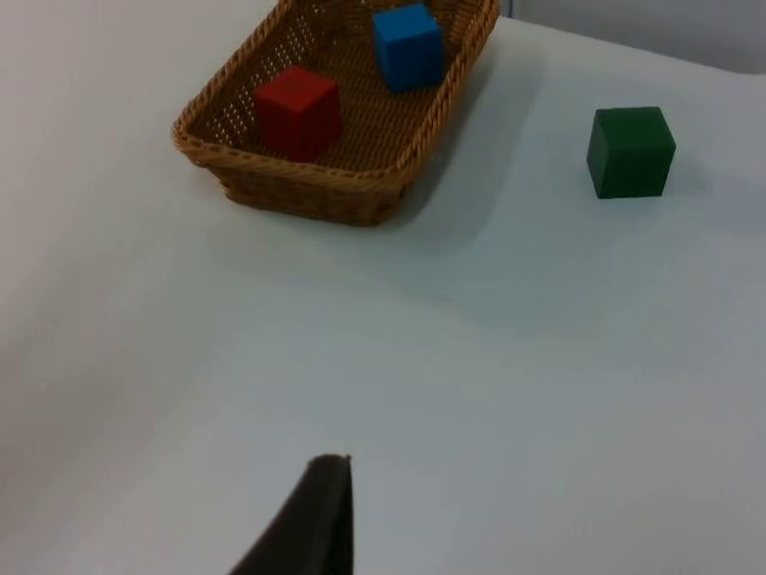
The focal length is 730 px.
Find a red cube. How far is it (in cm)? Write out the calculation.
Location: (299, 104)
Edges: (256, 113), (340, 113)
Apparent span = 340 - 256 = 84 px
Physical span ~ 6.8 cm
Distance from the camera = focal length * physical span / apparent span = 730 * 6.8 / 84 = 59.1 cm
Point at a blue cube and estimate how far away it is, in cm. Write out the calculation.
Location: (408, 35)
Edges: (374, 53), (440, 41)
Apparent span = sqrt((440 - 374)**2 + (53 - 41)**2) = 67 px
Physical span ~ 6.0 cm
Distance from the camera = focal length * physical span / apparent span = 730 * 6.0 / 67 = 65.4 cm
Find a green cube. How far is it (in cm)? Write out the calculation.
Location: (631, 150)
Edges: (631, 108), (631, 197)
Apparent span = 197 - 108 = 89 px
Physical span ~ 6.6 cm
Distance from the camera = focal length * physical span / apparent span = 730 * 6.6 / 89 = 54.1 cm
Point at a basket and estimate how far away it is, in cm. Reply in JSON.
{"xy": [354, 185], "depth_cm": 49.5}
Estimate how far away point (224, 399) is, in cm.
46.6
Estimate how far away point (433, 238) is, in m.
0.55
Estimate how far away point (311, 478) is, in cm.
10.7
